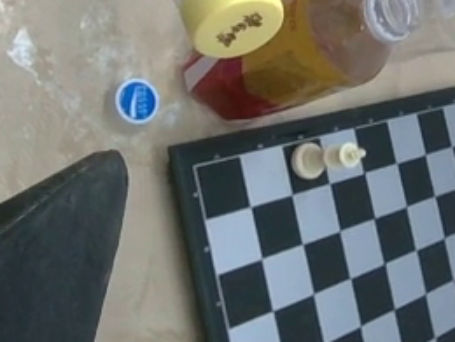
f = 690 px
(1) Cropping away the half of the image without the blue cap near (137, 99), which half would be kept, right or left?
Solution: Left.
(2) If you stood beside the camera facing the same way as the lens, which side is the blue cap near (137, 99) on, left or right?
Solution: Left.
